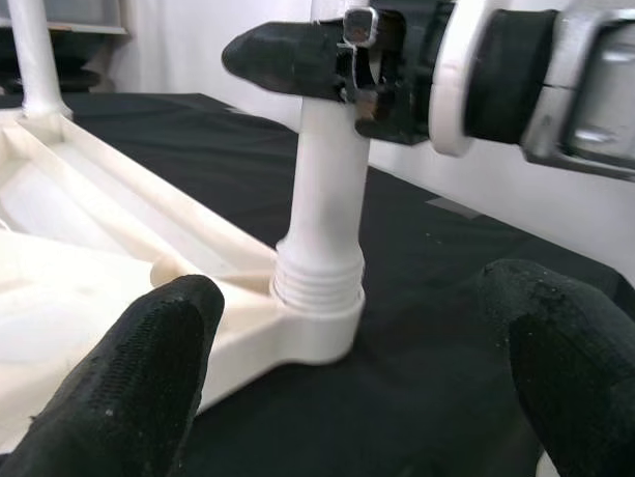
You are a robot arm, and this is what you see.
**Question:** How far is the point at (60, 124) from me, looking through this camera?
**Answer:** 18.5 inches

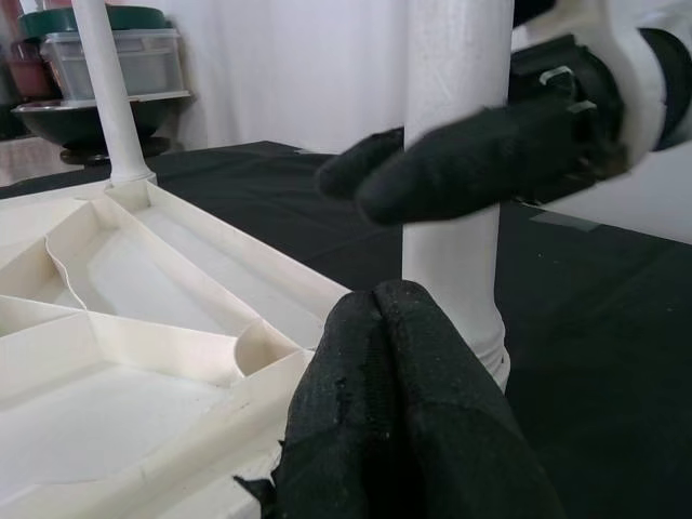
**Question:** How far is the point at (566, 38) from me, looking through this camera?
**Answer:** 5.8 inches

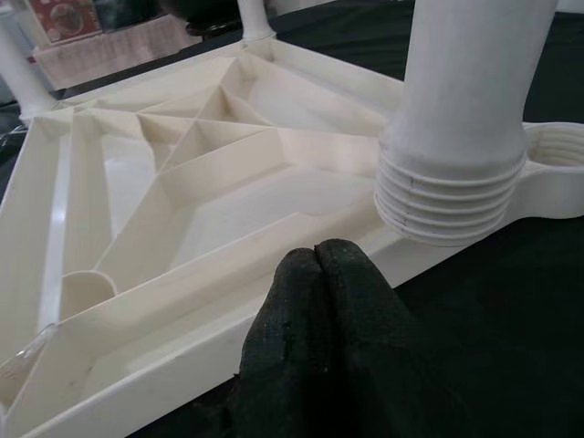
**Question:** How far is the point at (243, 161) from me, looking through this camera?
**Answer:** 10.2 inches

